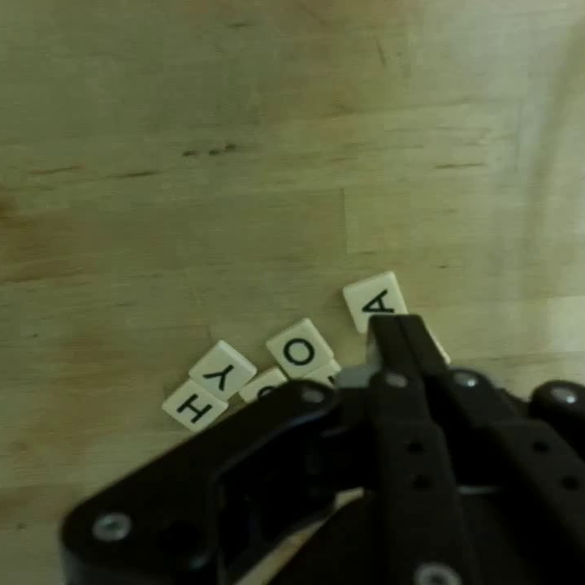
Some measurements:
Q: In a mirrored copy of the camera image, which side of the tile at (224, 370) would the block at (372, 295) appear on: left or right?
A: left
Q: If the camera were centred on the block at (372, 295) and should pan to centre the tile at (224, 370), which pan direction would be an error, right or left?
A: right
